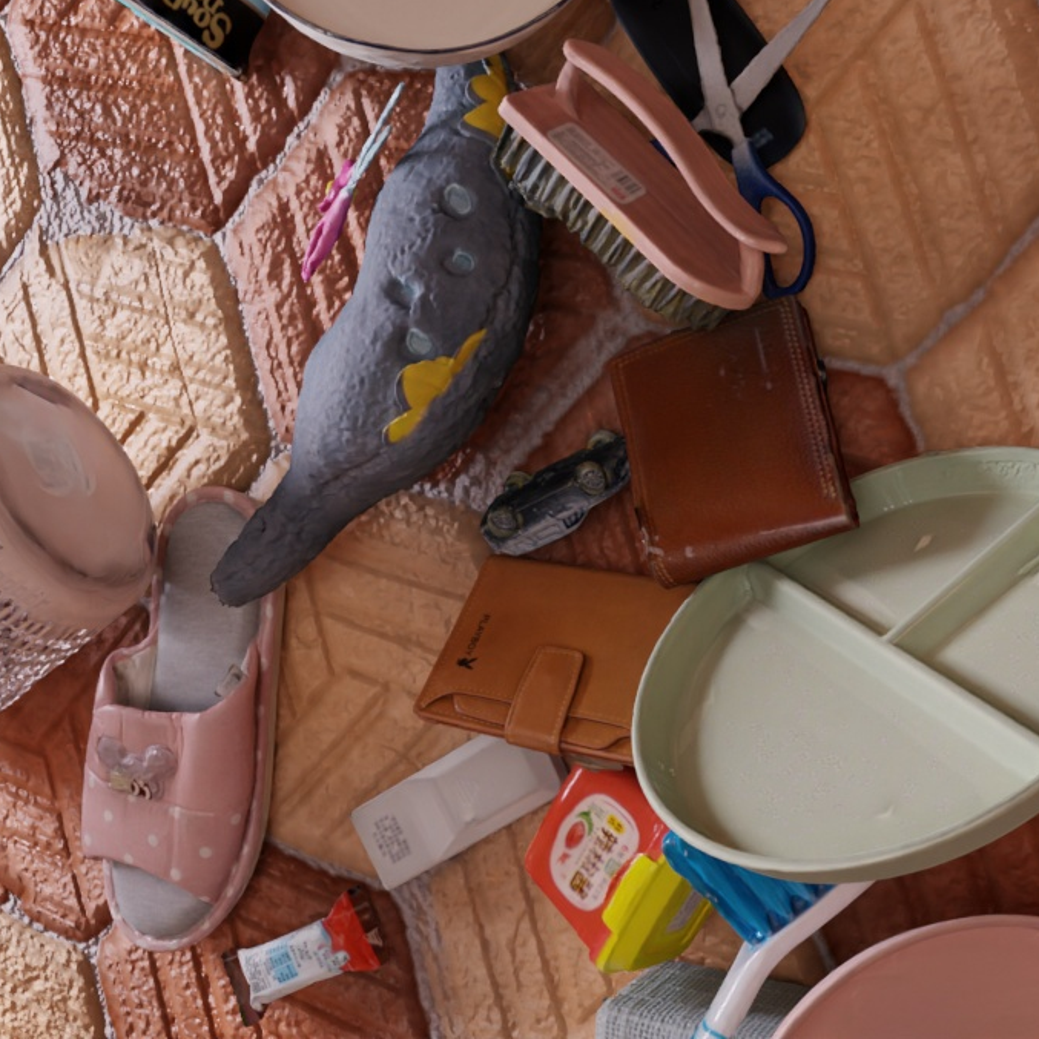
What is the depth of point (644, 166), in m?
0.620
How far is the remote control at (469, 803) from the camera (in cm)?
74.8
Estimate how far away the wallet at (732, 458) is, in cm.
66.2
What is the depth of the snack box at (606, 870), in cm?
68.1
